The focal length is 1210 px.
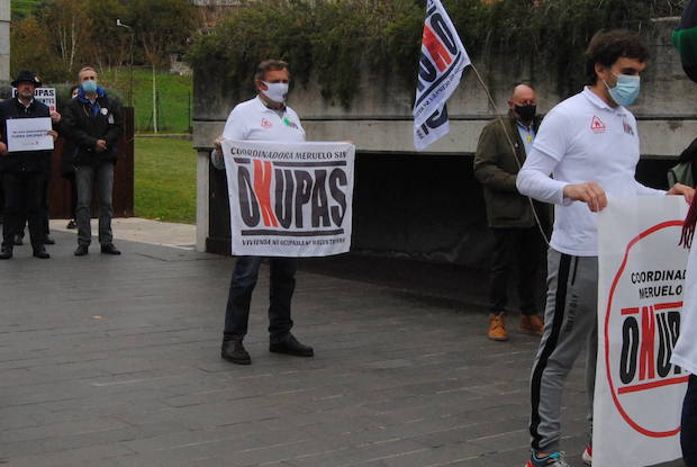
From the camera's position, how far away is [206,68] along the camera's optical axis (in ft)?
49.1

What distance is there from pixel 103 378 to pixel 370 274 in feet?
19.1

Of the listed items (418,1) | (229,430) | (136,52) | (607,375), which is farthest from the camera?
(136,52)

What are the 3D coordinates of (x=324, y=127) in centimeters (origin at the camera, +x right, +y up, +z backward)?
(-27, 116, -1338)

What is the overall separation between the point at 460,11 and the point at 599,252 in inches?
249

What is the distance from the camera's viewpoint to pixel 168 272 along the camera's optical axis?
45.0 ft

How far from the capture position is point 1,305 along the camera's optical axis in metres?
11.3

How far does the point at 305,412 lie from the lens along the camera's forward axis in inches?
288

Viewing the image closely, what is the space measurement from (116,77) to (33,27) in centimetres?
746

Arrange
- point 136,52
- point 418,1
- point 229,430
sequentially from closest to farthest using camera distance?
1. point 229,430
2. point 418,1
3. point 136,52

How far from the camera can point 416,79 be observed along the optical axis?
12.3m

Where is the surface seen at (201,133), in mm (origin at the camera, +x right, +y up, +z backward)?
(-1830, 1247, -15177)

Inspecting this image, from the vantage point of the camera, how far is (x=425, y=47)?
370 inches

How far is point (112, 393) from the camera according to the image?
25.4 feet

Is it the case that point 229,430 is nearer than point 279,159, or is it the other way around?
point 229,430

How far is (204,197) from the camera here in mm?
15709

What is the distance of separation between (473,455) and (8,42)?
3911 centimetres

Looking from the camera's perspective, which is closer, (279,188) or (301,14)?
(279,188)

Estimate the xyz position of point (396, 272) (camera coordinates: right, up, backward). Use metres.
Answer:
(0.53, -0.44, -13.38)

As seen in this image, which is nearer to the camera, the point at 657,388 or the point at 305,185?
the point at 657,388

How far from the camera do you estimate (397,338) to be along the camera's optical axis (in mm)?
9993

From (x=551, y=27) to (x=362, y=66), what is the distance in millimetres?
2567

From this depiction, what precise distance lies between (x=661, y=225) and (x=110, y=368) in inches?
167
